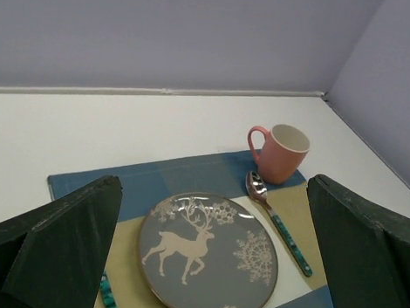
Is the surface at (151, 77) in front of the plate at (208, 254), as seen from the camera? No.
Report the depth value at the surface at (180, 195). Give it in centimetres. Somewhere near 56.9 centimetres.
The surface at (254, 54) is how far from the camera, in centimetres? Somewhere near 85.4 centimetres.
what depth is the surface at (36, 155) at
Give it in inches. The depth is 22.5 inches.
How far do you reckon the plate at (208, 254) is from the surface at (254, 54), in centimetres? Roughly 53.9 centimetres.
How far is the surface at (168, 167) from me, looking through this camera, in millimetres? Around 631 millimetres.
